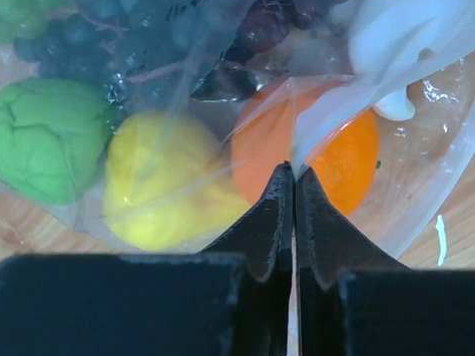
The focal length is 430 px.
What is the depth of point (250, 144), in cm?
19.1
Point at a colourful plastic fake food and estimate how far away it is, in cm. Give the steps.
Position in the image: (45, 129)
Edges: (22, 193), (59, 80)
Size in the image = √((59 - 22)² + (193 - 80)²) = 119 px
Real size ≈ 5.7 cm
Distance = focal length × real size / size in the image = 430 × 5.7 / 119 = 20.6 cm
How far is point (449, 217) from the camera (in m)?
0.255
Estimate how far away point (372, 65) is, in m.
0.191
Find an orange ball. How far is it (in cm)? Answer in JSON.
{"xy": [343, 164], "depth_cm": 18.6}
